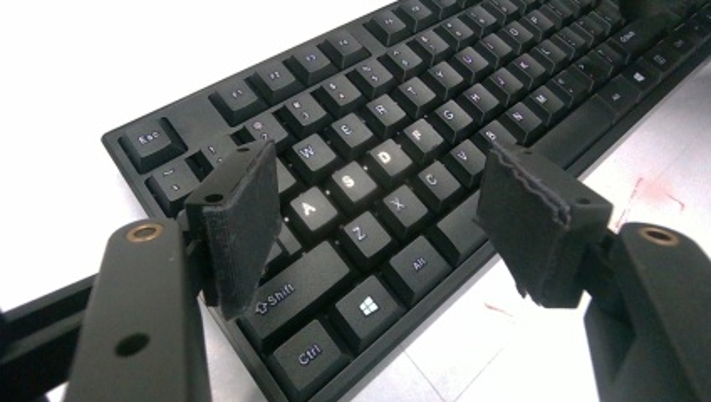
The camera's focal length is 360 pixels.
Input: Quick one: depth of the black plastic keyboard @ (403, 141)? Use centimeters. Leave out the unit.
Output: 15.1
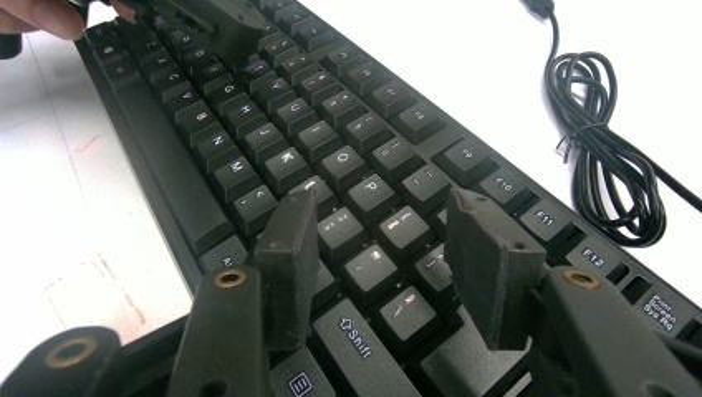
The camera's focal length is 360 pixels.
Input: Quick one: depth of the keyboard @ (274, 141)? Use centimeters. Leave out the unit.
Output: 15.4
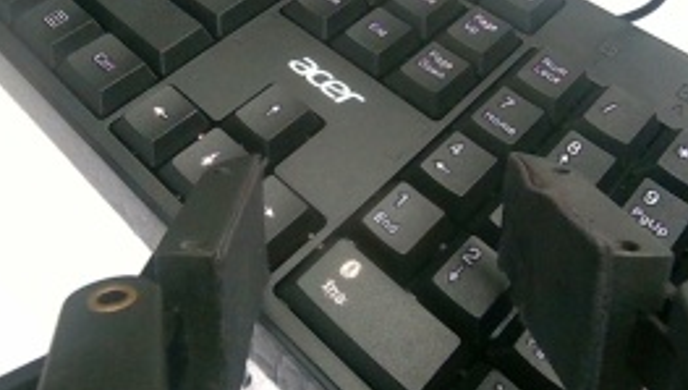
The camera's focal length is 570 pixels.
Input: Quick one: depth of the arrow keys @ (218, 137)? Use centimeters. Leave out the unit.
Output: 13.1
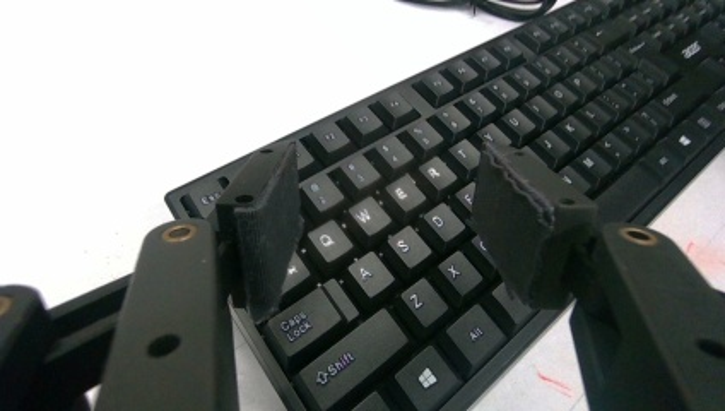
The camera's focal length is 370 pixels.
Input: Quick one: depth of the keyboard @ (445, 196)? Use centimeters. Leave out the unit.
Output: 15.9
